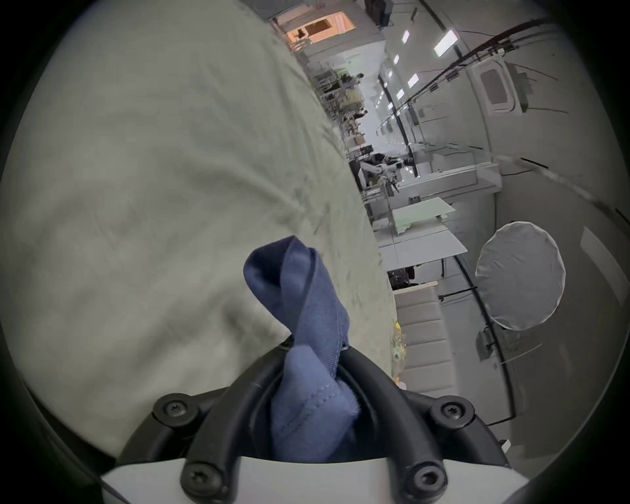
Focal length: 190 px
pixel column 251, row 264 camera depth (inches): 4.2
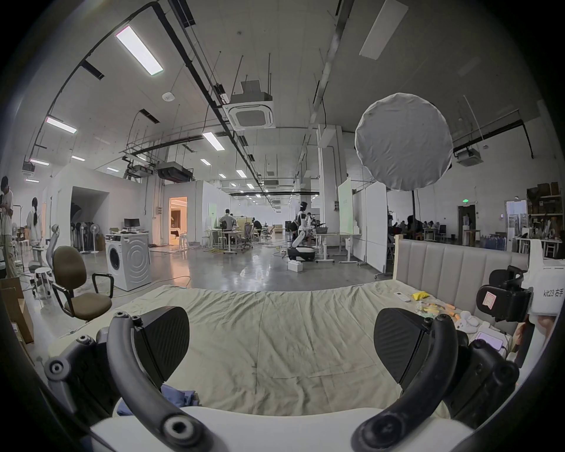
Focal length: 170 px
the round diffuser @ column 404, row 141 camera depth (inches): 37.6
